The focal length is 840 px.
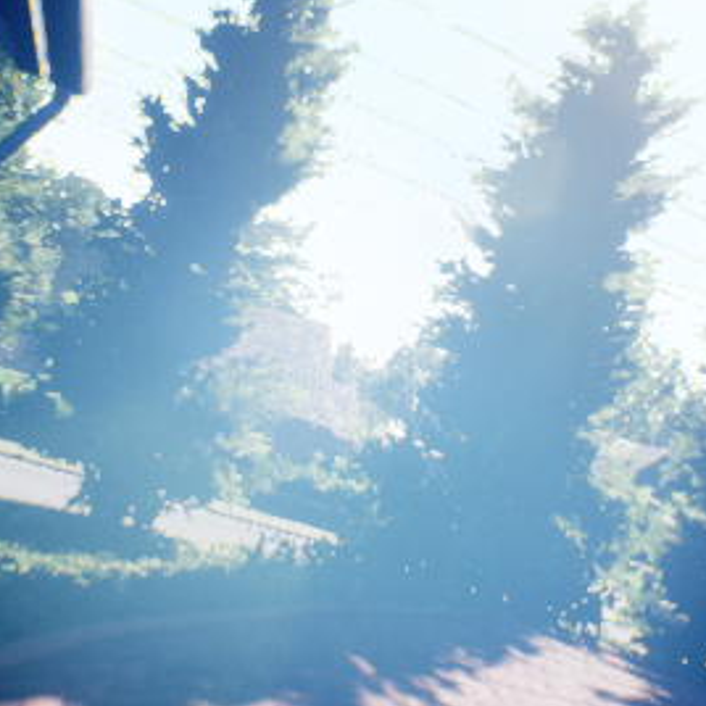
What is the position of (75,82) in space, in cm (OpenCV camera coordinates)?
(-174, -175, 536)

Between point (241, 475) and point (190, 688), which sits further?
point (241, 475)

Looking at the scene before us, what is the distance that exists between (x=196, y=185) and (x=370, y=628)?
21.8 feet

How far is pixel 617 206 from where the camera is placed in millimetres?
13933

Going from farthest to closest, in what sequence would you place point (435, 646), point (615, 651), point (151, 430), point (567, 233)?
1. point (567, 233)
2. point (615, 651)
3. point (151, 430)
4. point (435, 646)

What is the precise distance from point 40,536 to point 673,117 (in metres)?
11.6

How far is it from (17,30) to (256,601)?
5097 mm

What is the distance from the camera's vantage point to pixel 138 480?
11.1 meters

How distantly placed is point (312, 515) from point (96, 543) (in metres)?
20.8

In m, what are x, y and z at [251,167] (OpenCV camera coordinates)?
(-1.36, -2.65, 11.66)

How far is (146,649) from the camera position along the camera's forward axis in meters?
5.21

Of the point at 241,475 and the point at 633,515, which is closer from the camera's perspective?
the point at 241,475

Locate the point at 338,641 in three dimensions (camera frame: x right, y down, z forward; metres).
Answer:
(-0.07, 2.14, 6.71)

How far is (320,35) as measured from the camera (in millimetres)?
11987

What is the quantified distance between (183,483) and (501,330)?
5.67m

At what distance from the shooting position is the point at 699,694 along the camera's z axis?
11.2m

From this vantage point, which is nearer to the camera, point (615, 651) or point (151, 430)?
point (151, 430)

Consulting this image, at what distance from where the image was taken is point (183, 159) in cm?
1236

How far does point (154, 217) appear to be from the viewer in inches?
474

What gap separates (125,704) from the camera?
14.3ft

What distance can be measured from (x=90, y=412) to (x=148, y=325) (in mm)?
1322

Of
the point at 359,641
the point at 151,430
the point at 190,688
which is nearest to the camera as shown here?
the point at 190,688

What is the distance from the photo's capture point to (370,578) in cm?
933
